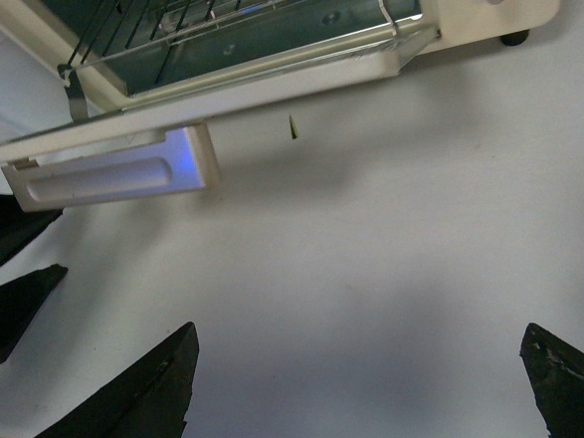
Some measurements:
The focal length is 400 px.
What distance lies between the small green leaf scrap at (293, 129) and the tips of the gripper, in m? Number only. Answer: 0.238
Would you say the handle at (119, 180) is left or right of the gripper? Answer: left
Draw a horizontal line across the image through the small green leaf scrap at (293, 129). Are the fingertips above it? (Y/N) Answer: N
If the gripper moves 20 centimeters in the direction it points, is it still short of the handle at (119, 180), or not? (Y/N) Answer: N
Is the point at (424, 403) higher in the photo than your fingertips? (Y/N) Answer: N
